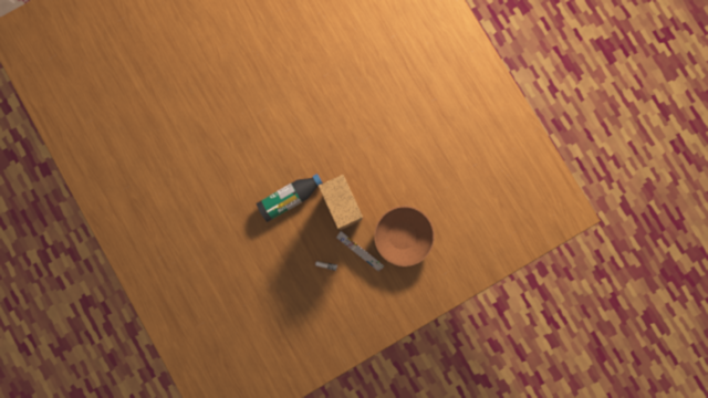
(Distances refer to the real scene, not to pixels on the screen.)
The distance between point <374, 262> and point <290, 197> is 25.0 centimeters.
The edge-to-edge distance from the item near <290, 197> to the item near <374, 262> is 11.0 centimeters.
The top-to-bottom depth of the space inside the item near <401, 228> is 5.2 centimeters.
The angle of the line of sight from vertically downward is 4°.
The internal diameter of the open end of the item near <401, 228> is 13.3 centimeters.
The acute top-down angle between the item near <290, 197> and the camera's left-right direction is 30°.
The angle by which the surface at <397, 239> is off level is 1°.
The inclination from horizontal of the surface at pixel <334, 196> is 0°.
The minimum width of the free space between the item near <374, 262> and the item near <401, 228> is 1.5 centimeters.
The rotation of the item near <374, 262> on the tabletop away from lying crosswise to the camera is 39°.
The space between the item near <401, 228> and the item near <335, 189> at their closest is 3.5 centimeters.
